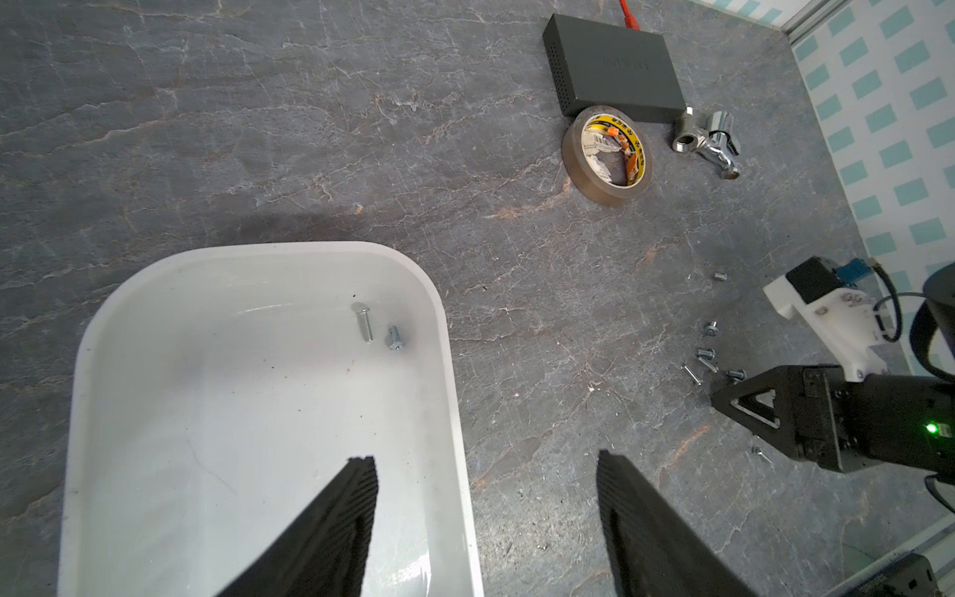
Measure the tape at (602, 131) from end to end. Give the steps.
Real size: about 9.6 cm
Endpoints: (576, 118), (638, 194)
Size in the image = sqrt((638 - 576)^2 + (194 - 118)^2) = 98 px
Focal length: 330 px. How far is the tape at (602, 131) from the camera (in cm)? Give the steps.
Distance from the camera = focal length * real size / size in the image = 330 * 9.6 / 98 = 32.3 cm
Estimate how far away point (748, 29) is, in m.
0.541
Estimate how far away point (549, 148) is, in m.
0.339
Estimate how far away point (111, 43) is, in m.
0.232
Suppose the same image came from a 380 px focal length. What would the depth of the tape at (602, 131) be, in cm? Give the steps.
Distance from the camera = focal length * real size / size in the image = 380 * 9.6 / 98 = 37.2 cm
